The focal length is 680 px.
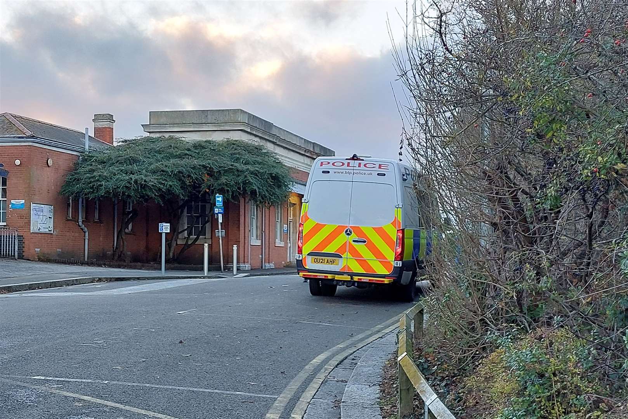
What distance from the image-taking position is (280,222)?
3509 cm

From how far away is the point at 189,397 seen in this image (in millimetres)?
6367

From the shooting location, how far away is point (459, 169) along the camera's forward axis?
606 centimetres

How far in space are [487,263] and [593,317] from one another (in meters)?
1.43

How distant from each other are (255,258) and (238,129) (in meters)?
5.95

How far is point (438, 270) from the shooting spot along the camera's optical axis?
6.80m

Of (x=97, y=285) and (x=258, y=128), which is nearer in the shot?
(x=97, y=285)

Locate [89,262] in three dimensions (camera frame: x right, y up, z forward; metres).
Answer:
(-8.56, -2.00, 26.00)

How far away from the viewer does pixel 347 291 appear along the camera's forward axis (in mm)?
15984

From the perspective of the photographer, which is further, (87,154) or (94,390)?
(87,154)

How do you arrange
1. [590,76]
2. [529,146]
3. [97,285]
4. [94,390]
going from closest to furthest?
[590,76] < [529,146] < [94,390] < [97,285]

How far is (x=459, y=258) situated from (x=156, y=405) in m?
3.03

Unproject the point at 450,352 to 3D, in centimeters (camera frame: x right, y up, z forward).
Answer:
(124, -130, 622)

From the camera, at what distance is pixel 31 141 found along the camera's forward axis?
2442cm

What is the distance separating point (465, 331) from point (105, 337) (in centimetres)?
498

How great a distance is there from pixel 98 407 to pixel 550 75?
4483mm

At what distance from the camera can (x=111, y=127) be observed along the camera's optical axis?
35.9 m

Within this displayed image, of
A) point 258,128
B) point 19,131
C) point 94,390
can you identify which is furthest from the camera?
point 258,128

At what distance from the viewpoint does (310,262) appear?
13.3m

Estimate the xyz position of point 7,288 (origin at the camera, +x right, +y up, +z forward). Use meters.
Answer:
(-7.15, -1.85, 15.94)

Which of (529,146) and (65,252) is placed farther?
(65,252)

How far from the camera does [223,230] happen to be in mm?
29828

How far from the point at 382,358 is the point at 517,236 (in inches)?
112
